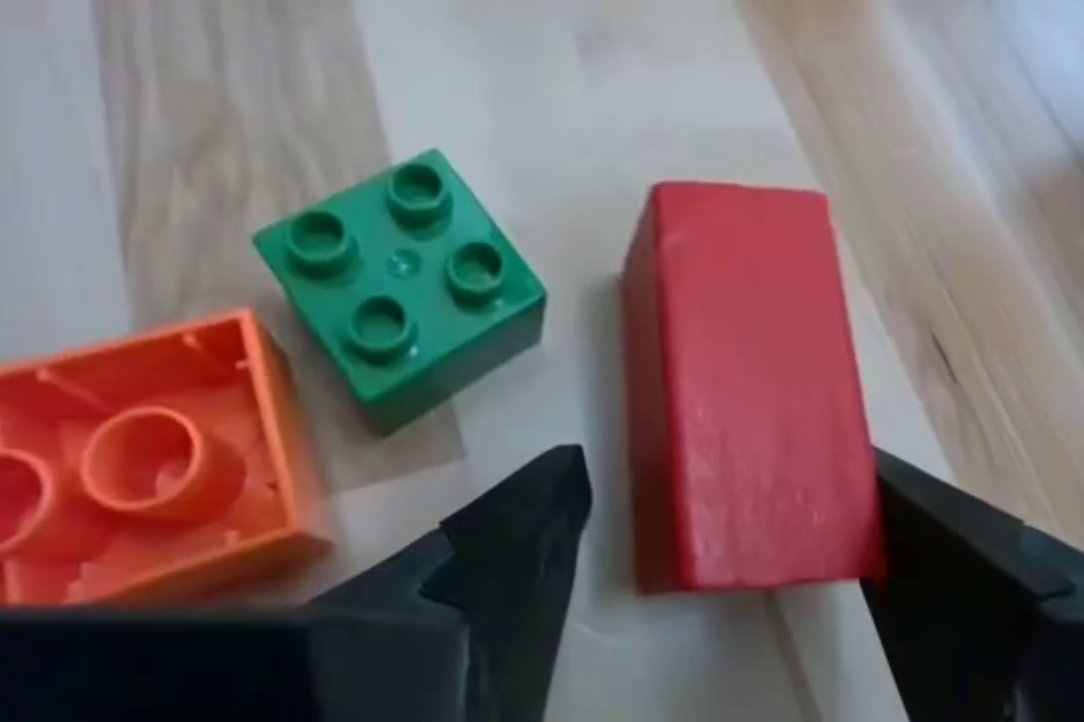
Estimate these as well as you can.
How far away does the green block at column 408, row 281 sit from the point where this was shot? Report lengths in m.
About 0.095 m
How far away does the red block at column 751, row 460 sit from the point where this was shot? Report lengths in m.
About 0.083 m
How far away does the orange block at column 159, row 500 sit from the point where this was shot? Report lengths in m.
About 0.077 m
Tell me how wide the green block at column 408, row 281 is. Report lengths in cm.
About 3.1 cm
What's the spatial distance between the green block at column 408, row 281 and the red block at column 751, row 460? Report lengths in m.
About 0.056 m
